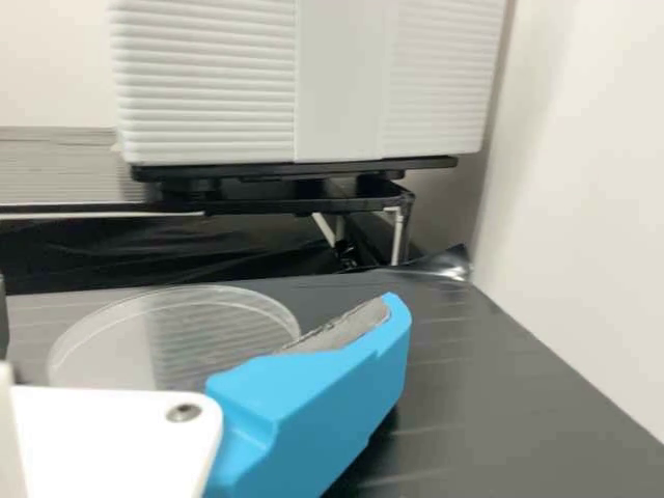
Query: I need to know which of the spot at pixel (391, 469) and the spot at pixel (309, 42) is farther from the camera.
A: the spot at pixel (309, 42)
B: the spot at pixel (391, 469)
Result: A: the spot at pixel (309, 42)
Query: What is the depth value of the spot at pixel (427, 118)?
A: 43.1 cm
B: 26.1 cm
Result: A: 43.1 cm
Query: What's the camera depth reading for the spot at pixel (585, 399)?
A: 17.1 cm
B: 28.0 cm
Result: A: 17.1 cm
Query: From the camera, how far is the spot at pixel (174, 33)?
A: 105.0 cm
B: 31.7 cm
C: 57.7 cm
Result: B: 31.7 cm
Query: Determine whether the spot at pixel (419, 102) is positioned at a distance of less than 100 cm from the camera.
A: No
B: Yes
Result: B: Yes
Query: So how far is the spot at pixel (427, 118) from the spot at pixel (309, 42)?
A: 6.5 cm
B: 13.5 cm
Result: B: 13.5 cm
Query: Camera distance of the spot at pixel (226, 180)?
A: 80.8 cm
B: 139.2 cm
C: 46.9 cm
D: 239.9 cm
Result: C: 46.9 cm
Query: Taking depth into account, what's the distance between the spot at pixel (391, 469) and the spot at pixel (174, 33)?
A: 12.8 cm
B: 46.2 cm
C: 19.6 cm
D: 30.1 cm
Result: D: 30.1 cm
